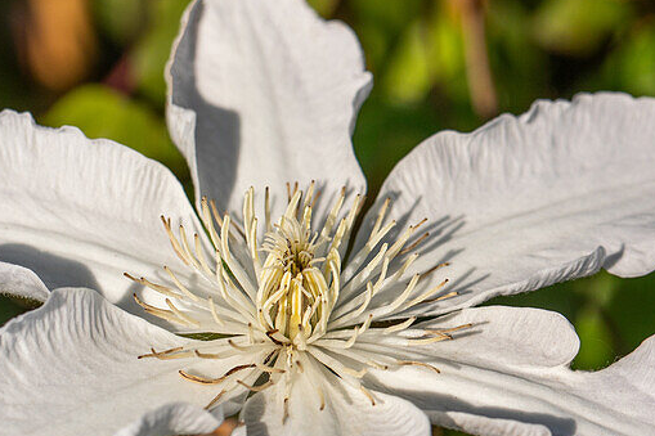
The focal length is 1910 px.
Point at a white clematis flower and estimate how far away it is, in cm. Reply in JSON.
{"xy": [286, 305], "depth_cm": 25.1}
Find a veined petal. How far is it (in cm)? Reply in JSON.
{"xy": [629, 418], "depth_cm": 22.9}
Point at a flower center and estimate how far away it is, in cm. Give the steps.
Location: (294, 292)
Endpoints: (138, 299), (445, 290)
Size in pixels = sqrt((445 - 138)^2 + (299 - 290)^2) = 307 px
Real size ≈ 4.1 cm
Depth = focal length * real size / size in pixels = 1910 * 4.1 / 307 = 25.5 cm
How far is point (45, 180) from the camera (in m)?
0.244
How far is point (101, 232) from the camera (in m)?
0.247
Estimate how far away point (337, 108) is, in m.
0.255
